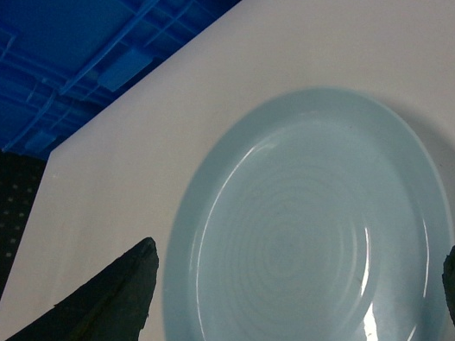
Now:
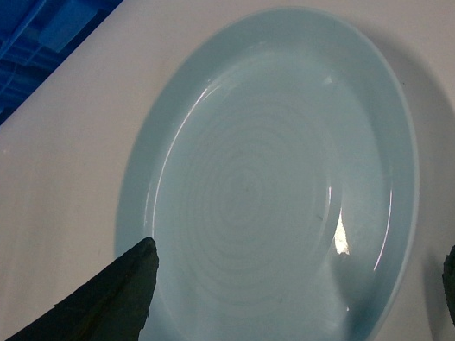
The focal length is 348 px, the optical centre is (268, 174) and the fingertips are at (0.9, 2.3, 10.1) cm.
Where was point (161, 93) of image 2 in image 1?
[214, 147]
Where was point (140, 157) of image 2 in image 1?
[190, 204]
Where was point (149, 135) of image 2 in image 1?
[200, 184]
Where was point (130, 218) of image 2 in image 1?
[178, 261]
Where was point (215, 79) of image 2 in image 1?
[263, 139]
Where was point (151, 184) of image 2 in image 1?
[198, 230]
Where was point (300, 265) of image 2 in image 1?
[340, 323]
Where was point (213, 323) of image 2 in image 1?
out of view
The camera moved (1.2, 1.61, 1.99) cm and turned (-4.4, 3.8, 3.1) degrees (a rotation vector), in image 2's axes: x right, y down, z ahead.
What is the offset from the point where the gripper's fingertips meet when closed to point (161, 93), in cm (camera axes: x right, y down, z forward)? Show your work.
Match in image 1: (214, 147)
Lens distortion: small
With the camera's turn undone = (214, 147) rotated by (4.4, -3.8, -3.1) degrees = (187, 123)
Shift in y = 123 - 93 = 30 px
Pixels from centre = 123 - 174 = -51 px
Depth = (focal length · move down - pixels from centre · move ahead) / shift = (348 · 1.61 - (-51) · 1.99) / 30 = (560.28 - (-101.49)) / 30 = 661.77 / 30 = 22.1 cm
Right of the camera = (x - centre x) · depth / focal length = (161 - 268) · 22.1 / 348 = -6.8 cm
Down from the camera = (y - centre y) · depth / focal length = (93 - 174) · 22.1 / 348 = -5.1 cm
From the fingertips = (right, down, depth) - fingertips = (-6.8, -5.1, 22.1) - (0.9, 2.3, 10.1) = (-7.7, -7.4, 12.0) cm
Would closing now pinch that exact spot? no
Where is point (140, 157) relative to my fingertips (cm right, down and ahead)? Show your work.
Match in image 1: (190, 204)
Lens distortion: small
With the camera's turn undone = (190, 204) rotated by (4.4, -3.8, -3.1) degrees = (167, 182)
Shift in x = 167 - 140 = 27 px
Pixels from centre = 167 - 268 = -101 px
Depth = (focal length · move right - pixels from centre · move ahead) / shift = (348 · 1.2 - (-101) · 1.99) / 27 = (417.6 - (-200.99)) / 27 = 618.59 / 27 = 22.9 cm
Right of the camera = (x - centre x) · depth / focal length = (140 - 268) · 22.9 / 348 = -8.4 cm
Down from the camera = (y - centre y) · depth / focal length = (157 - 174) · 22.9 / 348 = -1.1 cm
From the fingertips = (right, down, depth) - fingertips = (-8.4, -1.1, 22.9) - (0.9, 2.3, 10.1) = (-9.3, -3.4, 12.8) cm
Would closing now pinch that exact spot? no
